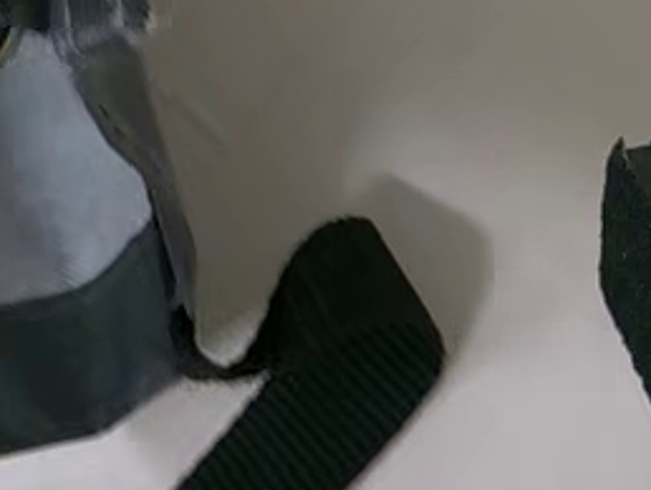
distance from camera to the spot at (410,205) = 179 mm.
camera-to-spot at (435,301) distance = 176 mm.
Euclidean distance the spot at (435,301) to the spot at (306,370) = 27 mm.
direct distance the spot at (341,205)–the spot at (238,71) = 37 mm.
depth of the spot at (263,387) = 189 mm.
